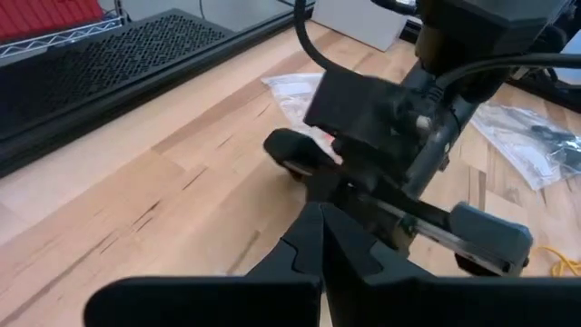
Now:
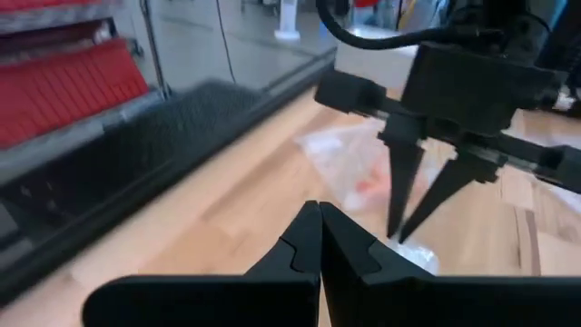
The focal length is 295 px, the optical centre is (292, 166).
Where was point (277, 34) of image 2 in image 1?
out of view
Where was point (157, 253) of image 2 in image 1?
[100, 183]
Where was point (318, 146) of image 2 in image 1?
[287, 89]
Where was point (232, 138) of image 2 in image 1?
[194, 70]
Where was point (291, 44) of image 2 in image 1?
out of view
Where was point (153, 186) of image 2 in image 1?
[98, 111]
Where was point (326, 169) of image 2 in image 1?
[293, 113]
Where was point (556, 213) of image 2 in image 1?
[505, 176]
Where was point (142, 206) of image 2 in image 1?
[85, 132]
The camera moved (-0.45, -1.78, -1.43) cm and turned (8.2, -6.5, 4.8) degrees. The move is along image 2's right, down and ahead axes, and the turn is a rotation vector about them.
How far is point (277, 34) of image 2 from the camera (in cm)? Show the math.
In image 1: out of view, so can't triangulate
Depth ≈ 334.5 cm
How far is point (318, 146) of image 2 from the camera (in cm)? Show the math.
In image 1: (287, 89)
Lens distortion: small
Without the rotation = (287, 89) rotated by (-8.2, 6.5, -4.8) degrees = (316, 132)
Shift in y = 132 - 146 = -14 px
Pixels from centre = 132 - 166 = -34 px
Depth = (focal length · move down - pixels from centre · move ahead) / shift = (295 · (-1.78) - (-34) · (-1.43)) / (-14) = (-525.1 - 48.62) / (-14) = -573.72 / (-14) = 41.0 cm
